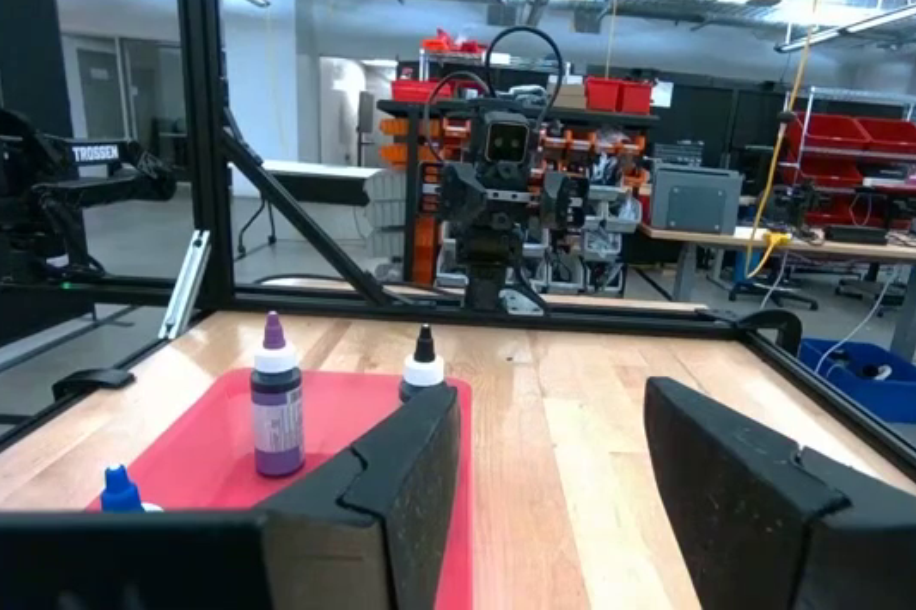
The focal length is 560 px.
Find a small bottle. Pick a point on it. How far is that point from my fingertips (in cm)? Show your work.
Where the fingertips would meet: pixel (551, 396), depth ≈ 10.9 cm
Small bottle: pixel (275, 377), depth ≈ 38.2 cm
Ahead = object depth − fingertip depth = 38.2 − 10.9 = 27.3 cm
Right of the fingertips ≈ -16.2 cm
Down from the fingertips ≈ 3.3 cm
Distance = √(ahead² + right² + down²) = √(27.3² + (-16.2)² + 3.3²) = 31.9 cm
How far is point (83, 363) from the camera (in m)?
2.086
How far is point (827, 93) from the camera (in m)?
3.827
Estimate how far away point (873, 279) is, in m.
3.802
